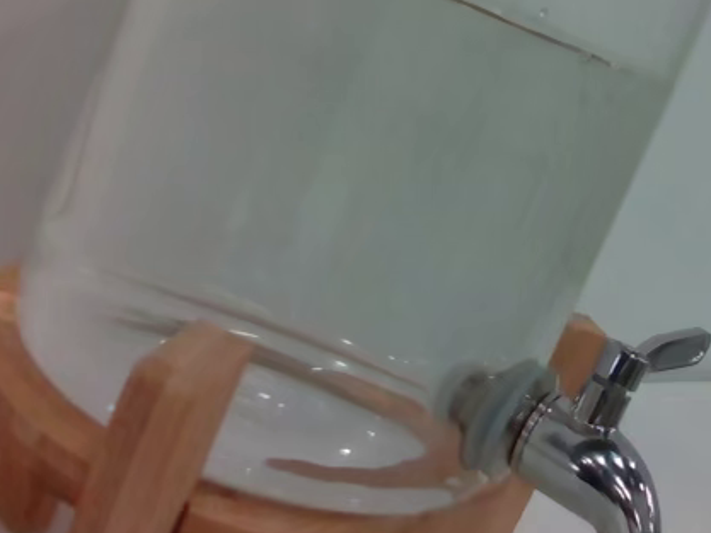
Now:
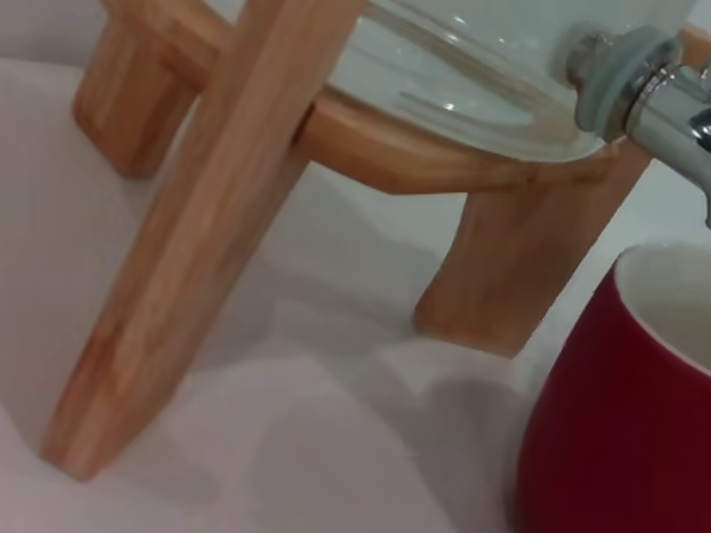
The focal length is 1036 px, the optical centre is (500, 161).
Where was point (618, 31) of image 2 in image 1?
[495, 368]
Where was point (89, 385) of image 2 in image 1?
out of view
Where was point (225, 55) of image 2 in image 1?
[88, 488]
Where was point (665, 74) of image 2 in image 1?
[543, 408]
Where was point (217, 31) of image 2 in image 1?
[86, 437]
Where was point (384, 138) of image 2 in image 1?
[262, 529]
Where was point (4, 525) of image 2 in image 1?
out of view
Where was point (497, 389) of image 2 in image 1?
out of view
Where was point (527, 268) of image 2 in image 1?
out of view
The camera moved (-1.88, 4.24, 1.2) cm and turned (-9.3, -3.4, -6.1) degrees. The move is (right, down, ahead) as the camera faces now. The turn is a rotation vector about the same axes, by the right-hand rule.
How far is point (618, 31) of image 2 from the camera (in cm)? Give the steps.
Match in image 1: (495, 368)
Lens distortion: small
Corrected for the turn = (495, 368) rotated by (9.3, 3.4, 6.1) degrees = (543, 199)
Parallax in y = 199 − 31 = 168 px
Pixels from centre = 199 − 161 = 38 px
Depth = (focal length × move down − pixels from centre × move ahead) / parallax = (1036 × 4.24 − 38 × 1.2) / 168 = (4392.64 − 45.6) / 168 = 4347.04 / 168 = 25.9 cm
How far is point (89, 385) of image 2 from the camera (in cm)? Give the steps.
Match in image 1: out of view, so can't triangulate
Depth by eye ≈ 22.6 cm
